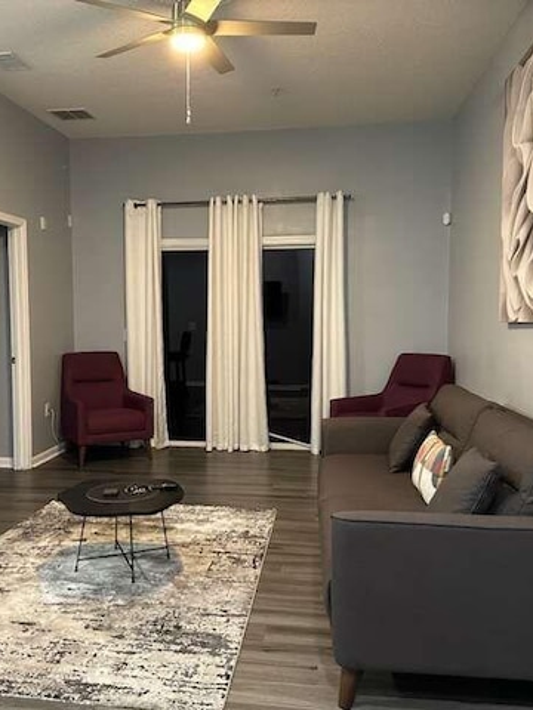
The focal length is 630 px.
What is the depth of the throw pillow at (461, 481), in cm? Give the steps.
Edges: (474, 448), (438, 512)
Real size ≈ 26.5 cm
Size in the image = √((474 - 438)² + (512 - 448)²) = 73 px
Depth = focal length · real size / size in the image = 630 · 26.5 / 73 = 228.7 cm
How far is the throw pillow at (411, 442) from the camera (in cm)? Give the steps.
Edges: (428, 405), (389, 470)
Real size ≈ 43.4 cm
Size in the image = √((428 - 389)² + (470 - 405)²) = 76 px
Depth = focal length · real size / size in the image = 630 · 43.4 / 76 = 359.8 cm
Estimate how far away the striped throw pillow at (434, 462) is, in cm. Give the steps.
Edges: (450, 445), (420, 496)
Real size ≈ 28.9 cm
Size in the image = √((450 - 420)² + (496 - 445)²) = 59 px
Depth = focal length · real size / size in the image = 630 · 28.9 / 59 = 308.6 cm
